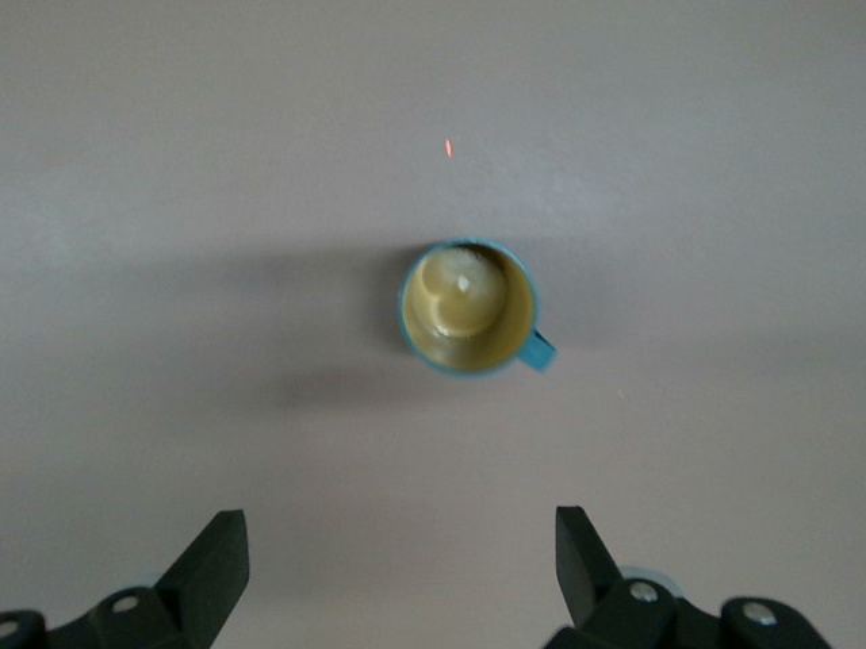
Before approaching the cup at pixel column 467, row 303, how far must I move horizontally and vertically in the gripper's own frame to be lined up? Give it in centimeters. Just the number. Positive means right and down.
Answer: +3.6, -5.0
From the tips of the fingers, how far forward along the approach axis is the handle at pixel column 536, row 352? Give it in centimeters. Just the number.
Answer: 18.2
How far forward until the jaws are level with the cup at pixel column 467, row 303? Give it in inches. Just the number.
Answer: 9.3
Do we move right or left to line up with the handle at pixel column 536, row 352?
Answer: right
